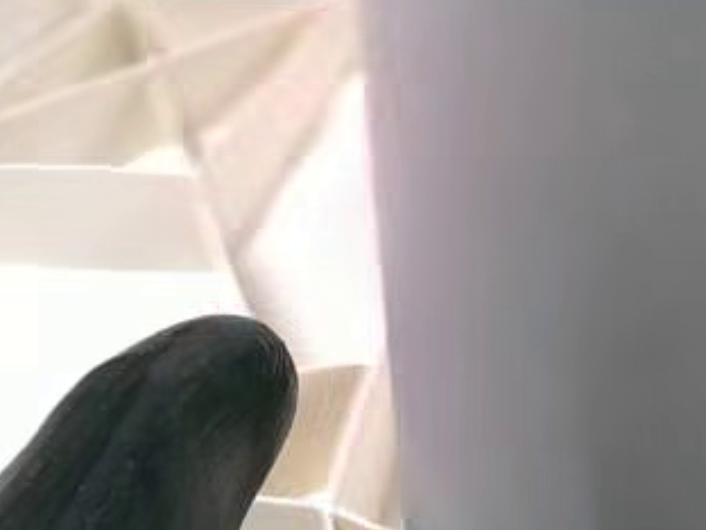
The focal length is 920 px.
1. Hey, which is nearer the camera, pixel [193, 336] or pixel [66, 522]?
A: pixel [193, 336]
B: pixel [66, 522]
B
2. Is the separation between pixel [268, 368] and the camera under 20 cm?
A: Yes
B: No
A
3. How far is pixel [116, 481] to pixel [193, 336]?
A: 1.3 cm
B: 2.4 cm
B
4. What's the straight distance from pixel [514, 481] over to pixel [66, 522]?
A: 14.4 cm
B: 1.4 cm
C: 6.6 cm
D: 3.0 cm
D
5. what depth is pixel [514, 481] at
A: 6.0 cm
B: 10.1 cm
A
6. What is the distance between the camera and pixel [148, 159]?
A: 128.2 cm
B: 82.6 cm
C: 34.3 cm
D: 53.2 cm
C
7. Find the distance between pixel [268, 368] and pixel [148, 159].
A: 26.0 cm
B: 14.8 cm
A
